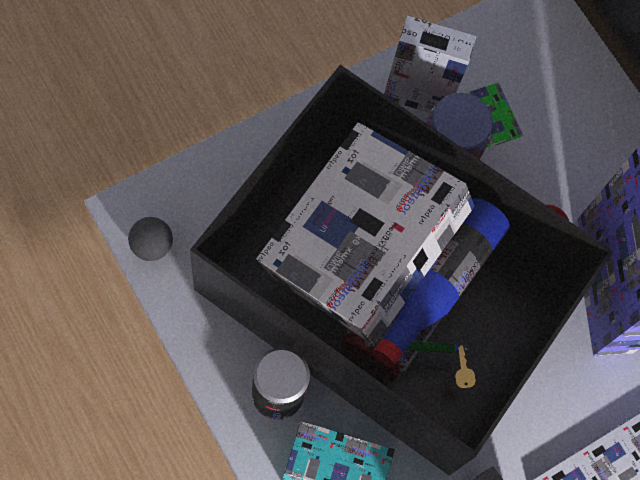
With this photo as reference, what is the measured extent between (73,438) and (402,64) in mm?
1164

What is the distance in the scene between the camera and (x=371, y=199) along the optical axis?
1384mm

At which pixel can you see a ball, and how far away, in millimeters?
[150, 239], 1489 millimeters

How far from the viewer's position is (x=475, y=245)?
1.421 metres

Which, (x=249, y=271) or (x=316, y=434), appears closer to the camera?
(x=316, y=434)

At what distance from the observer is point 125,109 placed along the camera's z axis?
8.354ft

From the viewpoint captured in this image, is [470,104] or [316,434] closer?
[316,434]

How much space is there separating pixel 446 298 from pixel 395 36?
1.356 m

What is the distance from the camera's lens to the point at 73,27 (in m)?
2.598

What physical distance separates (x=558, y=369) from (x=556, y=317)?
0.284 ft

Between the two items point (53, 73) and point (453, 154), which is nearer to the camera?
point (453, 154)

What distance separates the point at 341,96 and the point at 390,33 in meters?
1.172

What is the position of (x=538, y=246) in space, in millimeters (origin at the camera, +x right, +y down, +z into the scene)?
(279, 8, 1513)

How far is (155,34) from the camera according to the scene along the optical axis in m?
2.607

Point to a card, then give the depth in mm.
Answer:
(500,114), 1638 mm

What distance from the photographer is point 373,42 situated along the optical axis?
263.9 centimetres

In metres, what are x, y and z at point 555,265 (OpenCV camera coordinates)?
(0.303, 0.033, 1.528)

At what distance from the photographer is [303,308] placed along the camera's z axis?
153.0 cm

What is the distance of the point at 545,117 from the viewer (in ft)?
5.390
